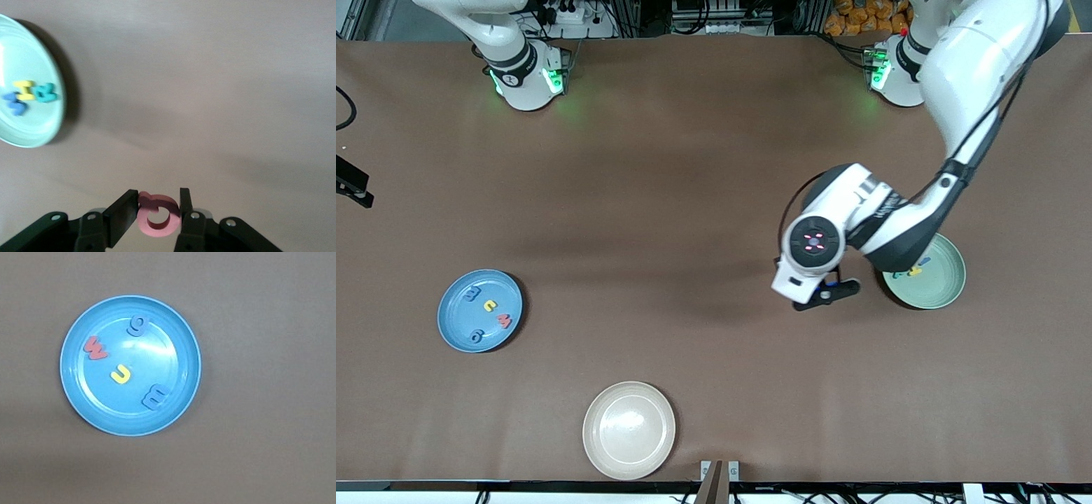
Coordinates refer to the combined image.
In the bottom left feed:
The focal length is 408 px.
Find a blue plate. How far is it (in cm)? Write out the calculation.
Location: (168, 332)
Edge pixels: (59, 365), (201, 365)
Apparent size = 201 − 59 = 142 px
Actual size ≈ 19.8 cm
Depth = focal length × actual size / apparent size = 408 × 19.8 / 142 = 56.9 cm
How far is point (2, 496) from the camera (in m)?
0.60
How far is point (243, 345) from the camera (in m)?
0.59
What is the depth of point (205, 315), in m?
0.59
